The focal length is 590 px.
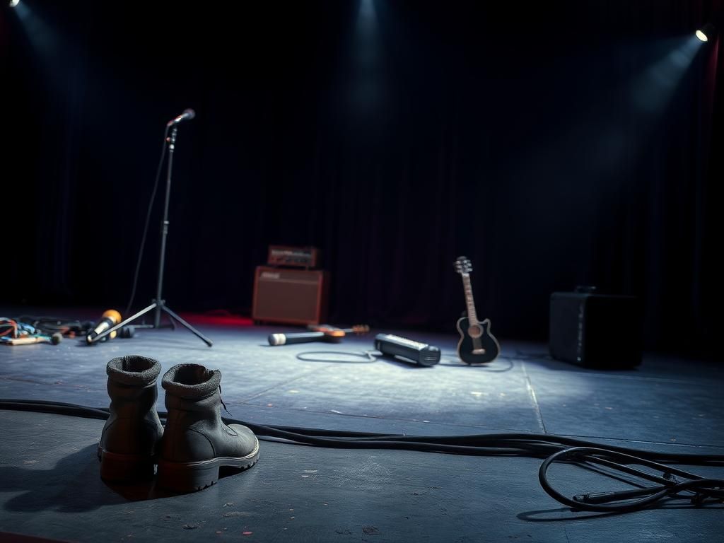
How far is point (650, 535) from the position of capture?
3.57ft

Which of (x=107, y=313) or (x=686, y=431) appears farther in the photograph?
(x=107, y=313)

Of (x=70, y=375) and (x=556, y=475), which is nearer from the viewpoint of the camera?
(x=556, y=475)

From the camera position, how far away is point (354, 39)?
5625 mm

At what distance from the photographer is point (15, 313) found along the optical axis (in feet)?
15.4

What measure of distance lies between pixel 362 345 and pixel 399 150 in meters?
2.25

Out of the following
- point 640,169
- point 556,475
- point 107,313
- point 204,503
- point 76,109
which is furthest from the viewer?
point 76,109

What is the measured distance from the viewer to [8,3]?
18.7 feet

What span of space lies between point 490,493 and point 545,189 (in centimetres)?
422

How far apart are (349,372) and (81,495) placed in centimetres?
175

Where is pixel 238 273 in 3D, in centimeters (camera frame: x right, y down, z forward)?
(-125, 3, 596)

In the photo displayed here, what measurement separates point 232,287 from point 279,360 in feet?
9.85

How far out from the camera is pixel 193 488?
1.19 metres

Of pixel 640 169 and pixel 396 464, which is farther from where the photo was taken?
pixel 640 169

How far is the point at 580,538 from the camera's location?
1.07m

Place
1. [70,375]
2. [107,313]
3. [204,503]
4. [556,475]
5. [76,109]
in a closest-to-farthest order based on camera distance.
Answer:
[204,503] < [556,475] < [70,375] < [107,313] < [76,109]

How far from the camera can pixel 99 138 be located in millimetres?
6145

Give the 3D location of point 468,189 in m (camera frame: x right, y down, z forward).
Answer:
(0.97, -0.74, 5.33)

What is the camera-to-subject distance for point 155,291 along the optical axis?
19.7ft

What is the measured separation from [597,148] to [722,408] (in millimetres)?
3092

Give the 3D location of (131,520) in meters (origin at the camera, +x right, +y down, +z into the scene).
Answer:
(-0.41, 0.45, 1.05)

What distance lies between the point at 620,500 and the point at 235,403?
1265 mm

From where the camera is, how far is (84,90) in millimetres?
6043
